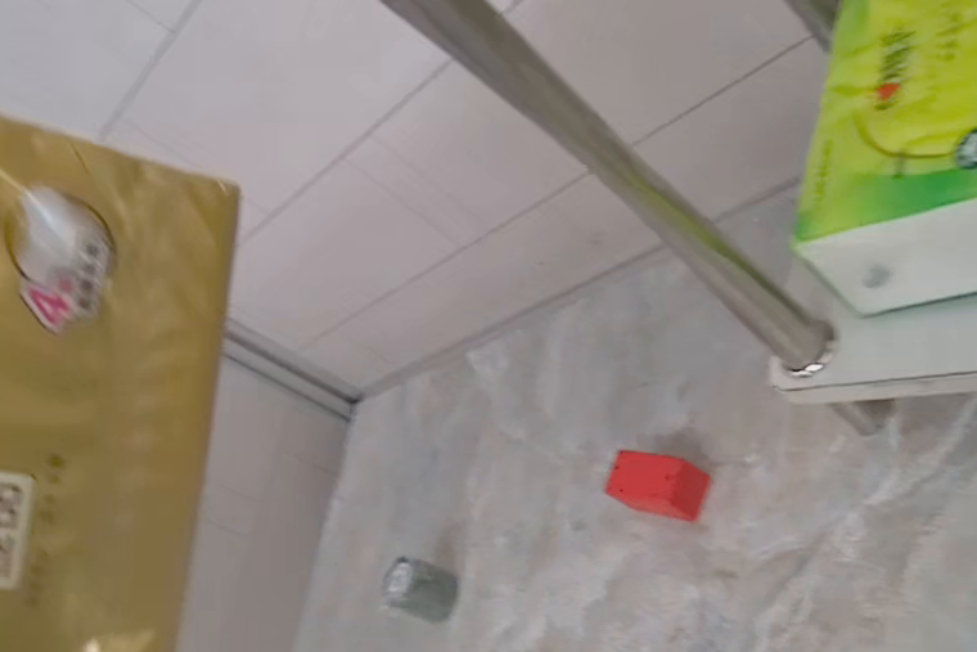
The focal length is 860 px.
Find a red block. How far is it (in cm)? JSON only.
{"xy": [662, 484], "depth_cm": 51.4}
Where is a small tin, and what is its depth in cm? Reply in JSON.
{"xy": [424, 589], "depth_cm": 66.4}
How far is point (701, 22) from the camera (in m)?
0.507
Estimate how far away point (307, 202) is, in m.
0.729
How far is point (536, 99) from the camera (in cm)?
31.7
